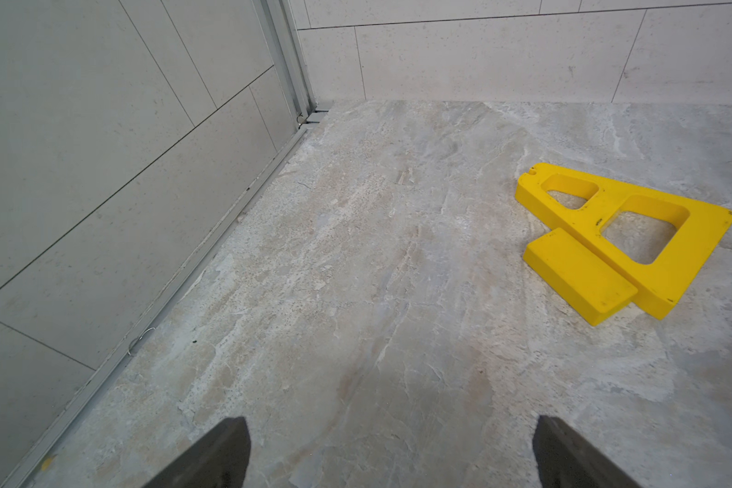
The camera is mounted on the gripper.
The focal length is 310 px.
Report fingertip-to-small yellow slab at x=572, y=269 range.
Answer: 5.9 inches
